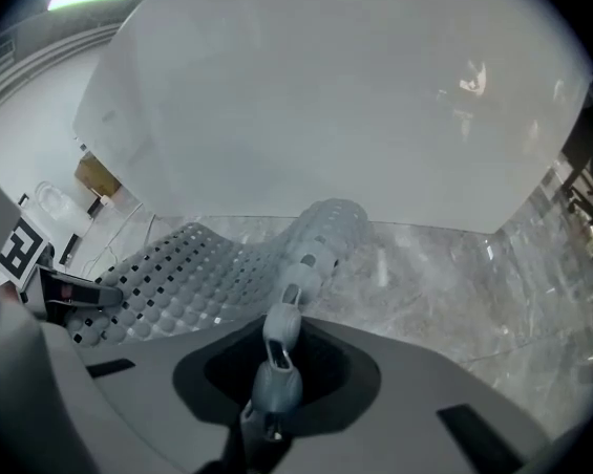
### Which is closest to the camera between the point at 143,194 and the point at 278,120? Use a full sentence.
For the point at 143,194 versus the point at 278,120, closer to the camera is the point at 278,120.

### Please give distance of the point at 284,167 from the point at 313,185. Use a full sentence.
The point at 284,167 and the point at 313,185 sit about 7 centimetres from each other.

### depth from camera for the point at 313,185
Use a full sentence.
The distance between the lens and the point at 313,185 is 34 centimetres.

### Quick check: how far is the point at 143,194 from the point at 203,120? Use a full sentence.
In the real scene, the point at 143,194 and the point at 203,120 are separated by 50 centimetres, point to point.

### What depth does the camera see the point at 197,114 at? Use a full sentence.
The point at 197,114 has a depth from the camera of 22 centimetres.

